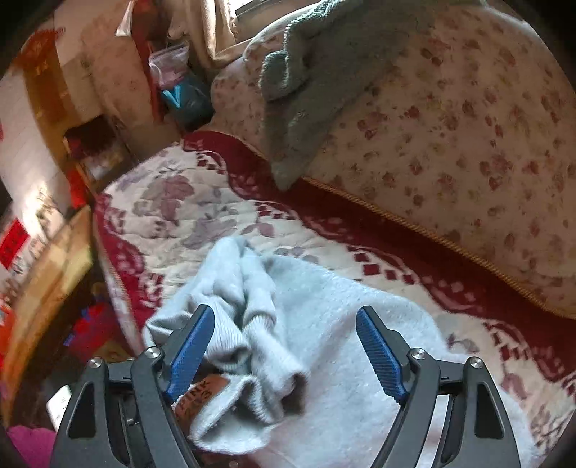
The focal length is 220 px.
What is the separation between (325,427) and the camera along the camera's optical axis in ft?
0.475

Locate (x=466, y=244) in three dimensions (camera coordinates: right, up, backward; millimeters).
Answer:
(314, 5, -287)

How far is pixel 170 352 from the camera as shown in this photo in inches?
2.95

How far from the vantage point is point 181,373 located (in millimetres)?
69

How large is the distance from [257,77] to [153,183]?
0.443 metres

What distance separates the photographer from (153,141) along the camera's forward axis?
3.742ft

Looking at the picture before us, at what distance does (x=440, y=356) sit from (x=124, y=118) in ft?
5.819

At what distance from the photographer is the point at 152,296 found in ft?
1.181

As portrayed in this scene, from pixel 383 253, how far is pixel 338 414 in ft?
0.906

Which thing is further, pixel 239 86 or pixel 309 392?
pixel 239 86

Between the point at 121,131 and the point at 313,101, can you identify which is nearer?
the point at 313,101

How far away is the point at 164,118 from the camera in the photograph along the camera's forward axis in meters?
0.801

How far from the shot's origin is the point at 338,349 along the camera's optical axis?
7.29 inches

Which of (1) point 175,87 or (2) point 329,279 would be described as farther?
(1) point 175,87

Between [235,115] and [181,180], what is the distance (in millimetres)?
303

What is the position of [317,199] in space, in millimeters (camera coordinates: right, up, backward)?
(71, 103, -473)

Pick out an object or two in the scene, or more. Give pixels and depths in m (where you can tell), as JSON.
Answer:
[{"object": "grey towel", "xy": [324, 72], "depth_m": 0.350}, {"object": "floral cushion", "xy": [468, 144]}, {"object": "pants", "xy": [342, 324], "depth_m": 0.196}]

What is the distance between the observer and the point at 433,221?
32.5 centimetres
